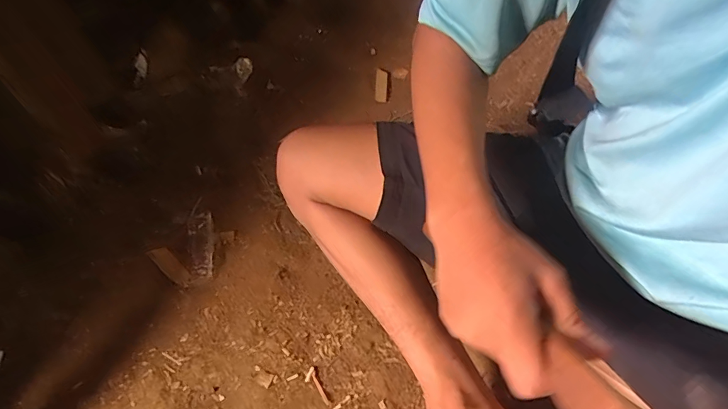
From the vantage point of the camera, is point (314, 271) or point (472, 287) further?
point (314, 271)

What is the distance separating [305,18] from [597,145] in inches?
42.16

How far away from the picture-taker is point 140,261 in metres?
0.716

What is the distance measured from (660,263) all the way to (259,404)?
474mm

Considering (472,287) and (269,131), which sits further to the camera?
(269,131)

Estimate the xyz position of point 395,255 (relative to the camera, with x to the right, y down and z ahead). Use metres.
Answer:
(0.038, 0.061, 0.500)

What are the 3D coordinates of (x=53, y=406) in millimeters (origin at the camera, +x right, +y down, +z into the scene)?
(-419, 273, 565)

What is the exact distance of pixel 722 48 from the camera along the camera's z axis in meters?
0.222

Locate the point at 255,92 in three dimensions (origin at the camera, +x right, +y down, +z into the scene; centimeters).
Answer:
(-23.5, -24.3, 90.6)

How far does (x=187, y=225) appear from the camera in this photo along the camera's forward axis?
73.2cm

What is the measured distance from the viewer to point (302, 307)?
0.624 m

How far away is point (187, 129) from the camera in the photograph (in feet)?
3.024

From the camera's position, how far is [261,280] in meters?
0.648

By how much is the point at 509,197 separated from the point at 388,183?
12.6 cm

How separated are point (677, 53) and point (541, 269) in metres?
0.150

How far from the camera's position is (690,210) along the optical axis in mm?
257

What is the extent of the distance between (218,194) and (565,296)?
63.6 centimetres

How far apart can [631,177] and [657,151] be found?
3.0 cm

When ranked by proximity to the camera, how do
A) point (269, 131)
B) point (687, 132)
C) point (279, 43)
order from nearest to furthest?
point (687, 132)
point (269, 131)
point (279, 43)

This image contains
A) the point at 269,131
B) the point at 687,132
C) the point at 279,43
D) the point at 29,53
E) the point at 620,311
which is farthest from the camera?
the point at 279,43

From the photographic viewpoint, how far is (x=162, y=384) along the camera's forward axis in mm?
569

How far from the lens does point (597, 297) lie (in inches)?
14.31

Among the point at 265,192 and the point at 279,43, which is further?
the point at 279,43
